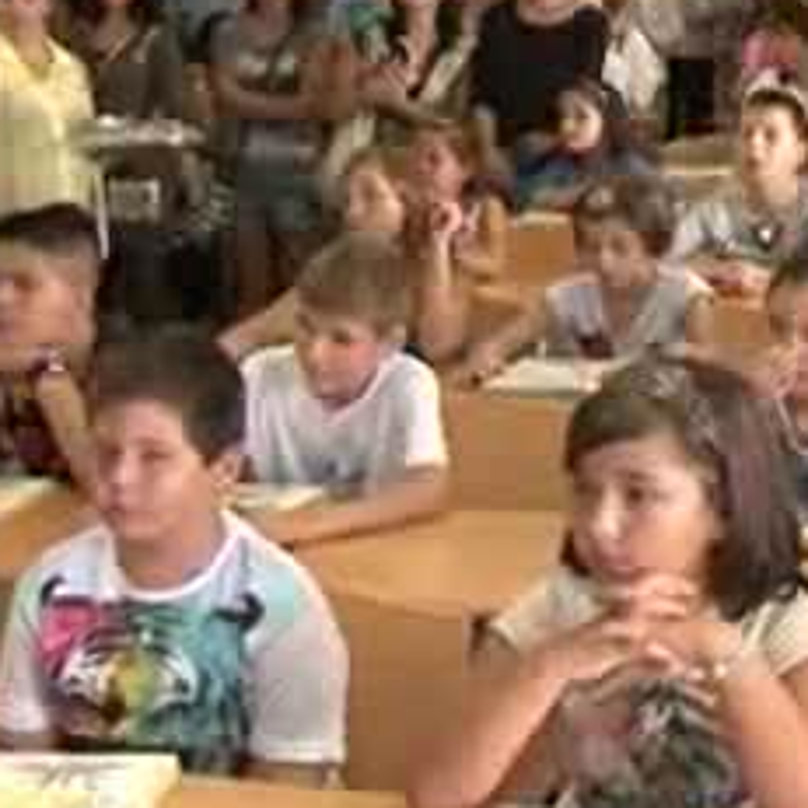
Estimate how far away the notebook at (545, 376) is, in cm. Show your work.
Opposite edges: (483, 387), (625, 362)
True size ≈ 22.7 cm
Apparent size = sqrt((625 - 483)^2 + (387 - 362)^2) = 144 px
Focal length ≈ 2690 px
Distance = focal length * true size / apparent size = 2690 * 22.7 / 144 = 424.0 cm
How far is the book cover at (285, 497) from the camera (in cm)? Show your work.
Opposite edges: (232, 501), (325, 491)
True size ≈ 11.8 cm
Apparent size = sqrt((325 - 232)^2 + (501 - 491)^2) = 94 px
Distance = focal length * true size / apparent size = 2690 * 11.8 / 94 = 337.7 cm
